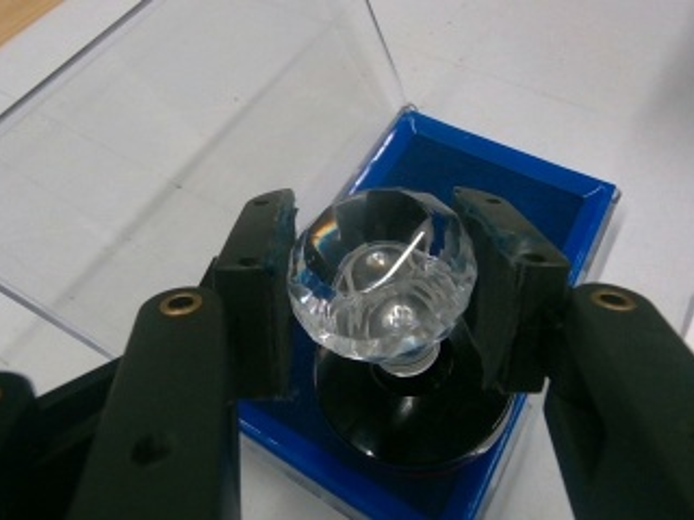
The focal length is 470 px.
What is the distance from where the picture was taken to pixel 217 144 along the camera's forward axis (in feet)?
0.682

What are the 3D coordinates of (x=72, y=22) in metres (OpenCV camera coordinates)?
(-0.152, -0.131, 0.259)

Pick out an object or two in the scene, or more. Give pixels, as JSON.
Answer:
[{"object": "clear faceted knob", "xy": [382, 284]}]

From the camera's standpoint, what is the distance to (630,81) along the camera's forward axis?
20.8 cm

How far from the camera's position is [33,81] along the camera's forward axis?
238 millimetres

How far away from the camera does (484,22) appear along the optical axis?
0.234 metres

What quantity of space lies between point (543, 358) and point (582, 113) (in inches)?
6.21

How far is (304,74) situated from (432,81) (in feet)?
0.199

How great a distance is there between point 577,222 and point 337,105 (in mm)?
115

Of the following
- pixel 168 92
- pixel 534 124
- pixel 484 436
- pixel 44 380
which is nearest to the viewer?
pixel 484 436

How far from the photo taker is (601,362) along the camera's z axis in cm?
6.2

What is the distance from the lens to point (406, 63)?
0.733 ft

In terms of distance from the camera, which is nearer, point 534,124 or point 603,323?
point 603,323

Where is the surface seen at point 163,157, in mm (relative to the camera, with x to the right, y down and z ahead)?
(-80, -45, 205)

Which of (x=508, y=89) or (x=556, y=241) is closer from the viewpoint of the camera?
(x=556, y=241)

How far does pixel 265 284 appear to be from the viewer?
78 mm

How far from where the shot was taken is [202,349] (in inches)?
2.55

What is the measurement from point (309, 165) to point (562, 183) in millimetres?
99
